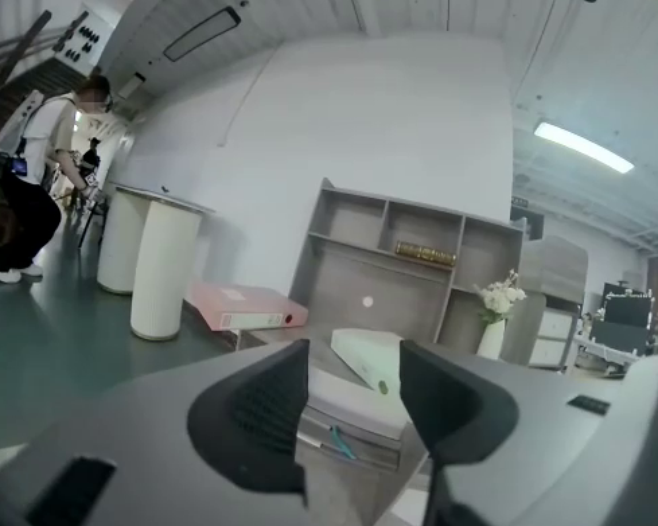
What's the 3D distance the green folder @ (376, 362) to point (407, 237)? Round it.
It's about 60 cm.

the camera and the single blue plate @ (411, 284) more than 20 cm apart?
This photo doesn't show any single blue plate.

